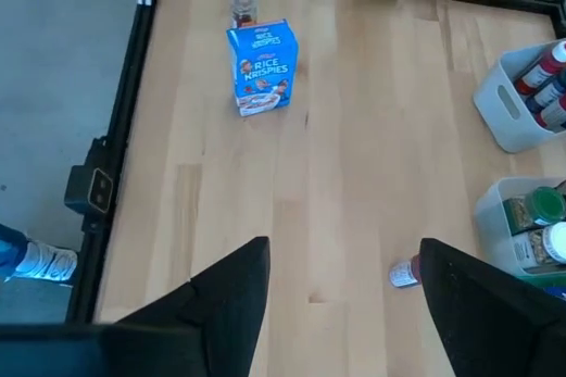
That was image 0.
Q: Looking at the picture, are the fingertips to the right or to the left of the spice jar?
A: left
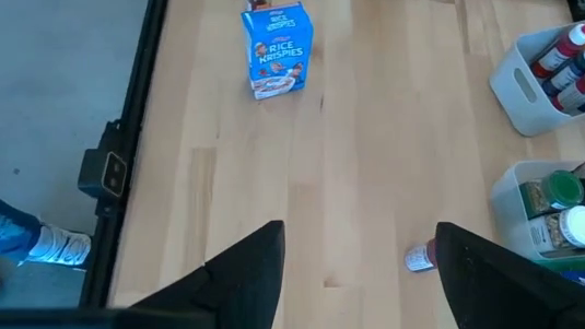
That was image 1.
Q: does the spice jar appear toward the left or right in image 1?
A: right
